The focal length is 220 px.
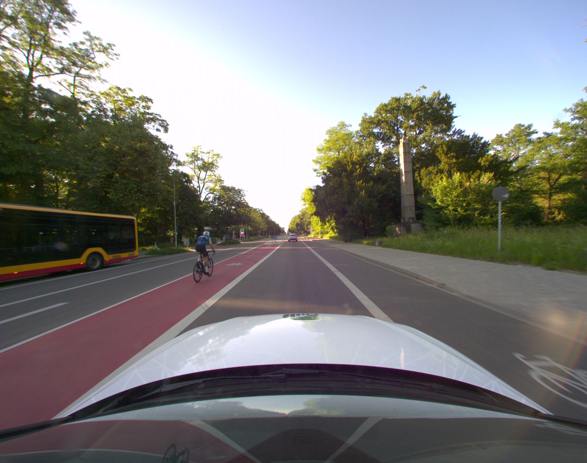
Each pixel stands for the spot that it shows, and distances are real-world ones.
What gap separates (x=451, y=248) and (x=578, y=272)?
515 centimetres

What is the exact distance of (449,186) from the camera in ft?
67.5

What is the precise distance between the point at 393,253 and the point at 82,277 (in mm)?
15770

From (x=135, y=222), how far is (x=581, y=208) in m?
40.8

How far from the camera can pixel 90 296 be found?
19.2 ft

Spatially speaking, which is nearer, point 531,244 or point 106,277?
point 531,244

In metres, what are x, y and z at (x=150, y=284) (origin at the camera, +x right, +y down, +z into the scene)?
(-4.73, 1.74, 7.06)

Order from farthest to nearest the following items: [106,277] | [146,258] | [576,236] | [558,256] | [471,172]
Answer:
[471,172]
[146,258]
[576,236]
[106,277]
[558,256]

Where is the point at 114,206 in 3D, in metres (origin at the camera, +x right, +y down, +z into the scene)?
(-16.68, -2.10, 19.95)

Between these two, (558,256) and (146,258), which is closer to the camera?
(558,256)

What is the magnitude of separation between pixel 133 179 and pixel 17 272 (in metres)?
11.1

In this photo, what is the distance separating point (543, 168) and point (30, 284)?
58461mm

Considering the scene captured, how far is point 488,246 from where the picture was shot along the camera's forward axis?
9.82 meters

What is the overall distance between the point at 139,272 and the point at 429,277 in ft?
38.2

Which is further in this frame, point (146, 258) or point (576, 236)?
point (146, 258)

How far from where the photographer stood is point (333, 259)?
40.1ft

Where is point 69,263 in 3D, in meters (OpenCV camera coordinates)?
(-11.23, 1.65, 10.82)

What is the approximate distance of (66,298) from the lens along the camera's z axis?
581 cm

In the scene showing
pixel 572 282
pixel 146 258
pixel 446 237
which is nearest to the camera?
pixel 572 282

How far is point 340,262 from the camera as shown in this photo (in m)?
11.0

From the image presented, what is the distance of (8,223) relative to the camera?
876cm

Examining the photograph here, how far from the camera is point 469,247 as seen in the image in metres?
10.2

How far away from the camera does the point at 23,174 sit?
52.7ft
